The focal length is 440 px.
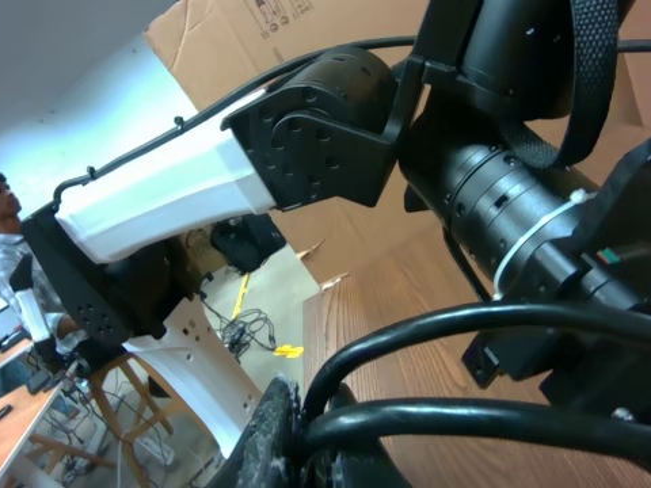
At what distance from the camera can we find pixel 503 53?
16.5cm

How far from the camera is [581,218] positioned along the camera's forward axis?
14.0 centimetres

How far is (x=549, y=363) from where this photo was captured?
0.146 m

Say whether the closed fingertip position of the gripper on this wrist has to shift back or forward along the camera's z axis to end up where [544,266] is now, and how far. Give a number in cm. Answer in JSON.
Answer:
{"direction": "forward", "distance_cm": 3.5}

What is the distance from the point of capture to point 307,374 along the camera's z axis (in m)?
0.824

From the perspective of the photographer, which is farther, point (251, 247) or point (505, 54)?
point (251, 247)

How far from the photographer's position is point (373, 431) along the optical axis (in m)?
0.070

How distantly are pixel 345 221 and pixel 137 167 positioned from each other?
744 mm

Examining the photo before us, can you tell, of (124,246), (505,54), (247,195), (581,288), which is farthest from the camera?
(124,246)

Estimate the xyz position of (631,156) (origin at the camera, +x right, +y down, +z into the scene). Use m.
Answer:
(0.086, -0.025, 0.123)

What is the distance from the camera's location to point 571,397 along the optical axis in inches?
6.08

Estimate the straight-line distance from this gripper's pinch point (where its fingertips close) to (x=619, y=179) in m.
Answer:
0.105

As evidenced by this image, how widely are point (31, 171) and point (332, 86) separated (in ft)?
14.404

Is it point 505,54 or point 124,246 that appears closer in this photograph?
point 505,54

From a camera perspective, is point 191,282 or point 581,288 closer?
point 581,288

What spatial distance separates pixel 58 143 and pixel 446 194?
13.994 ft

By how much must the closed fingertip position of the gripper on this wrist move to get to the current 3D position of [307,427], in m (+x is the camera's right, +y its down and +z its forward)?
(-0.002, -0.004, -0.023)

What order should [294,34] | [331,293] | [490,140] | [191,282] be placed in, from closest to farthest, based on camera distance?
[490,140] < [191,282] < [294,34] < [331,293]

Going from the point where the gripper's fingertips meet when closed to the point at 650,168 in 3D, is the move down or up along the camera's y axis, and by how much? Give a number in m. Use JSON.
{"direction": "up", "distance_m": 0.055}

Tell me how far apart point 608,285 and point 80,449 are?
10.227ft

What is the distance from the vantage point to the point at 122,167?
30.3cm

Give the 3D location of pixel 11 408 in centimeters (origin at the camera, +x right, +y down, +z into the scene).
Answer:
(-114.0, 59.8, 157.7)

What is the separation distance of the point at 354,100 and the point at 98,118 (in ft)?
13.340

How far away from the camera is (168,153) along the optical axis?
262 mm

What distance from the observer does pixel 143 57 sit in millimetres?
3504

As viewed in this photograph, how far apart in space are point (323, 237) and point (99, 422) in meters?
2.488

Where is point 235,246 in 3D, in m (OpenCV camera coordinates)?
(-0.774, 0.017, 3.775)
